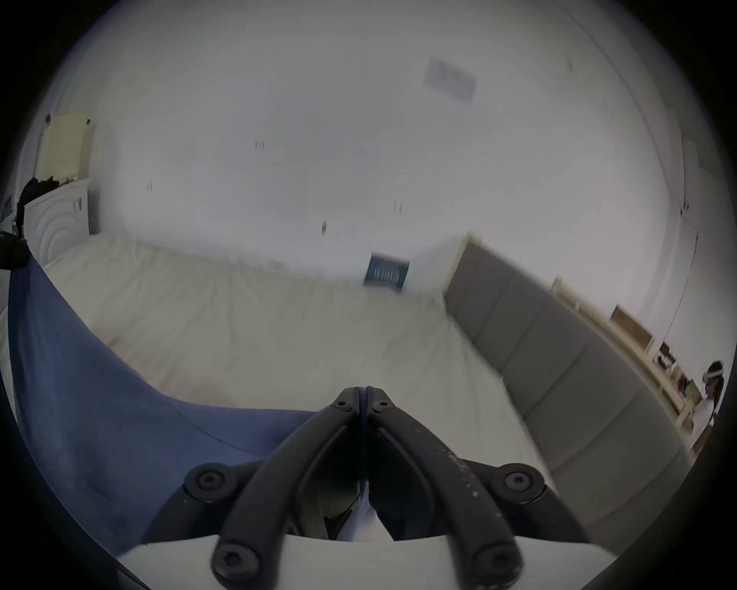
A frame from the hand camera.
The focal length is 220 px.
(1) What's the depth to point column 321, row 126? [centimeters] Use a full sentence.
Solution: Point column 321, row 126 is at a depth of 65.6 centimeters.
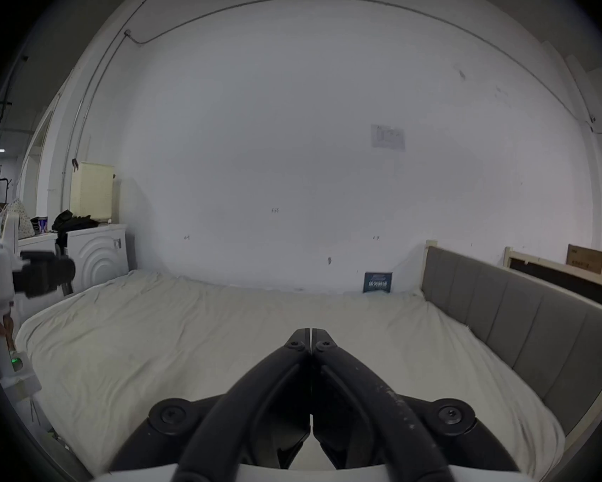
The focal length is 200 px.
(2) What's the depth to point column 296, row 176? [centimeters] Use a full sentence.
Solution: Point column 296, row 176 is at a depth of 114.7 centimeters.
